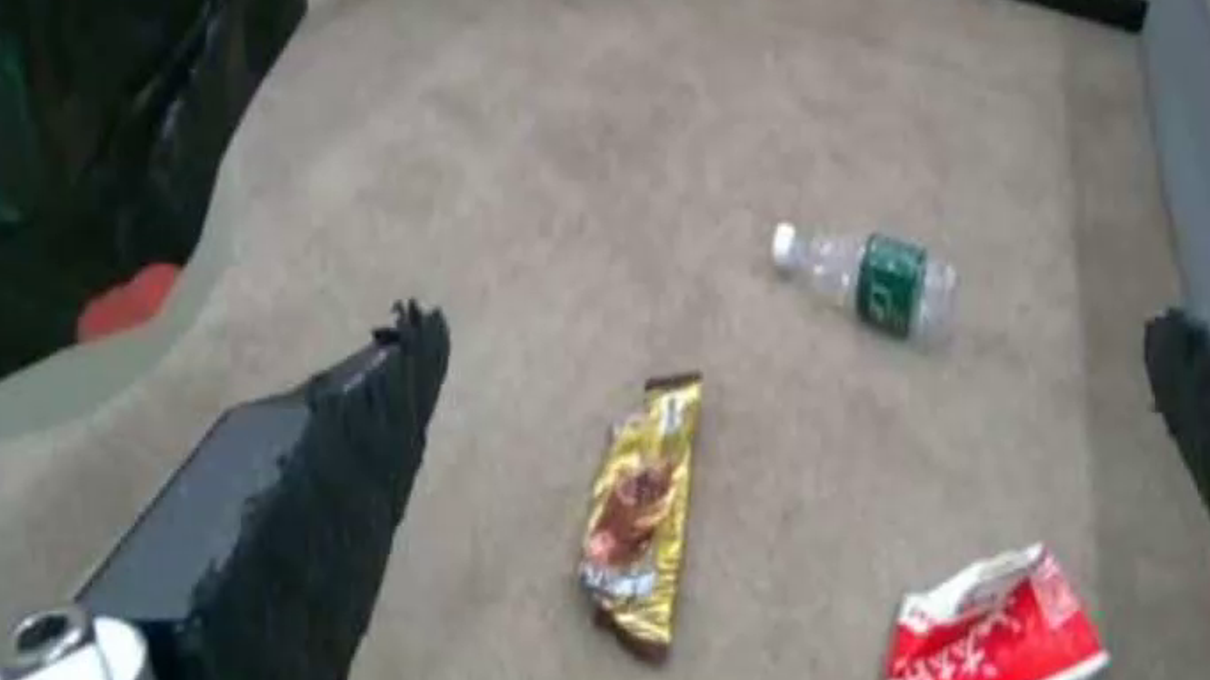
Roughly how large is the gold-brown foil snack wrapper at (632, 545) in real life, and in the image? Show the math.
Actual size ≈ 19.6 cm
Opposite edges: (621, 639), (653, 379)
Size in pixels = sqrt((653 - 621)^2 + (639 - 379)^2) = 262 px
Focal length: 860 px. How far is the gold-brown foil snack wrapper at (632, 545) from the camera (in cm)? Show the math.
Depth = focal length * actual size / size in pixels = 860 * 19.6 / 262 = 64.3 cm
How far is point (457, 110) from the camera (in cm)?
101.1
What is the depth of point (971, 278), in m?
0.92
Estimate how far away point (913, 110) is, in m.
1.19
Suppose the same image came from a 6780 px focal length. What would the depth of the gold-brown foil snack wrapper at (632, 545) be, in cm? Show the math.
Depth = focal length * actual size / size in pixels = 6780 * 19.6 / 262 = 507.2 cm
